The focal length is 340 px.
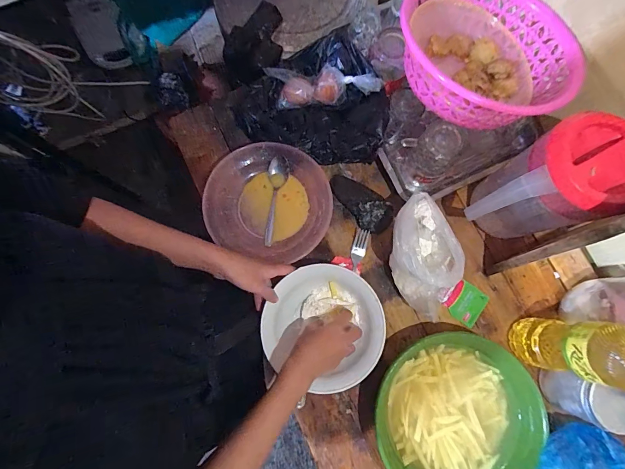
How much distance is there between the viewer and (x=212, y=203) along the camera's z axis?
0.597m

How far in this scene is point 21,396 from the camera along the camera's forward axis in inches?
31.14

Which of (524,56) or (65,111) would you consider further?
(65,111)

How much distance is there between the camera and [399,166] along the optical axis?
623 mm

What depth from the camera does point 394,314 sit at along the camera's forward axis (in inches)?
23.31

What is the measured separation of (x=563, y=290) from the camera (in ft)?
1.968

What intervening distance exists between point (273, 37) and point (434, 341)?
0.701m

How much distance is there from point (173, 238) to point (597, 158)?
20.67 inches

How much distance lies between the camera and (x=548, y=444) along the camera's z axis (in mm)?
475

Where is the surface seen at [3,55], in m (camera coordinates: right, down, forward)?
(-0.928, -0.538, 1.014)

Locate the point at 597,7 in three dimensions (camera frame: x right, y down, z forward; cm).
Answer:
(38.8, -30.9, 46.0)

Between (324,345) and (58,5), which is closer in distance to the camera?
(324,345)

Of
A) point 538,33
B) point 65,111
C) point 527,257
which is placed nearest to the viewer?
point 527,257

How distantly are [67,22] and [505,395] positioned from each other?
179.2 cm

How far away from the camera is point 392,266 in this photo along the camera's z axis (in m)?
0.577

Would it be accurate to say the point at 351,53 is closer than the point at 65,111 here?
Yes

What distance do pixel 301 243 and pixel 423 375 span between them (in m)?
0.288

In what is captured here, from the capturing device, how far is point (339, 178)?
2.095 feet

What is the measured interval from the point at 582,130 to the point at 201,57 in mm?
1330

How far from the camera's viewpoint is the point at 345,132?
23.81 inches

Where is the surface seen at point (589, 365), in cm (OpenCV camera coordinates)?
(34.6, 16.4, 42.2)

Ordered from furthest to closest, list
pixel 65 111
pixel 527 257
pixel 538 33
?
pixel 65 111 → pixel 538 33 → pixel 527 257

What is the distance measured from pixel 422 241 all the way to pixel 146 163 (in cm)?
126.1
